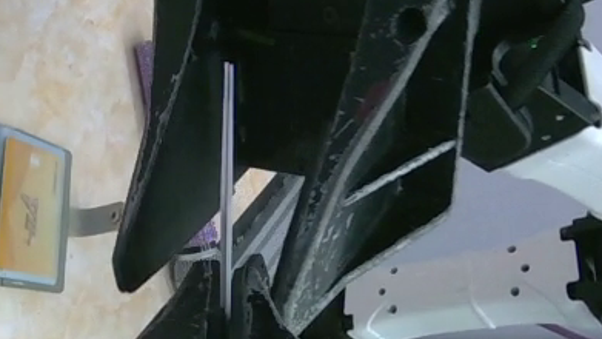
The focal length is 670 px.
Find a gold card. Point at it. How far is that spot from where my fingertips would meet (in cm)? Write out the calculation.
Where the fingertips would meet: at (223, 284), depth ≈ 14.9 cm
Gold card: at (28, 227), depth ≈ 43.6 cm
Ahead = object depth - fingertip depth = 43.6 - 14.9 = 28.7 cm
Right of the fingertips ≈ -12.8 cm
Down from the fingertips ≈ 0.0 cm
Distance = √(ahead² + right² + down²) = √(28.7² + (-12.8)² + 0.0²) = 31.4 cm
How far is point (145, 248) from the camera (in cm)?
17.9
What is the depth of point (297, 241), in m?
0.15
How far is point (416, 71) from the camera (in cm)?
17.7
